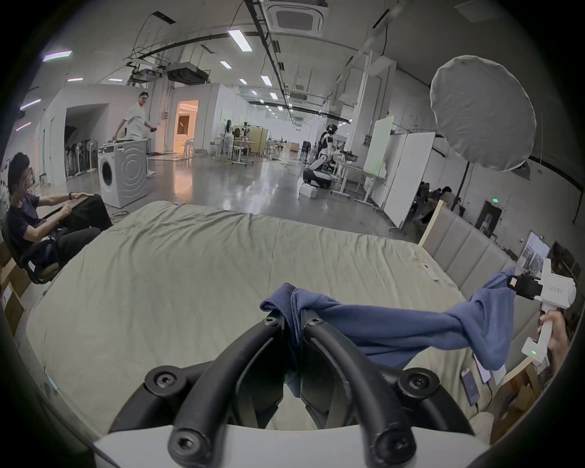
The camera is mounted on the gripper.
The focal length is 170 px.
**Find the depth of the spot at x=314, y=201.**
Estimated at 306.9 cm.

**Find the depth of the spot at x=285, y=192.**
Estimated at 321.4 cm.

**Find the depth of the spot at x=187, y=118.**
Estimated at 504.9 cm.

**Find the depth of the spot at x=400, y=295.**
Estimated at 61.3 cm.

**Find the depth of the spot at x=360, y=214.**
Estimated at 299.1 cm.

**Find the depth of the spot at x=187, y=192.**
Estimated at 245.9 cm.

